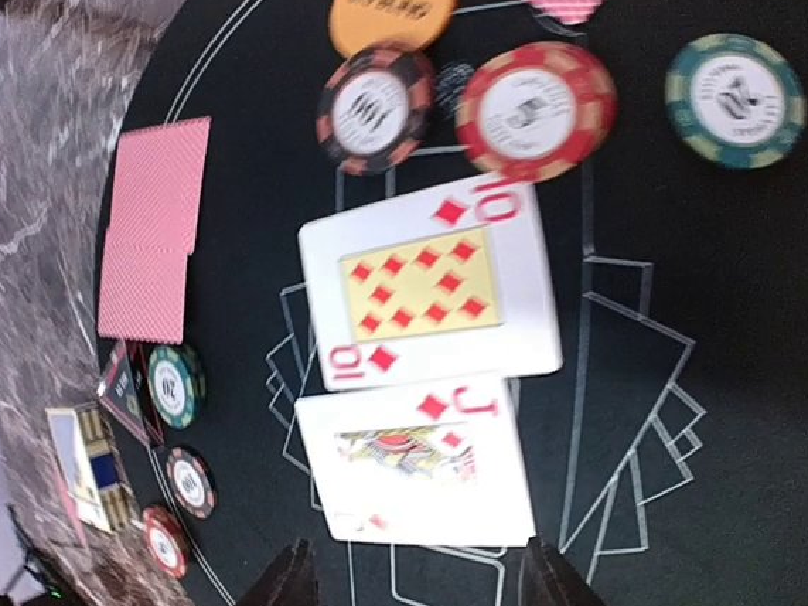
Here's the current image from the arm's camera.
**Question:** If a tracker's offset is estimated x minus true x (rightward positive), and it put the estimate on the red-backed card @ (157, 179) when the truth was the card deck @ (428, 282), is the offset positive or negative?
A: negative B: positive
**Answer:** A

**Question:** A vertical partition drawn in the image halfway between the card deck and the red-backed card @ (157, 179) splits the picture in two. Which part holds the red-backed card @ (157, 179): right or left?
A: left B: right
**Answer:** A

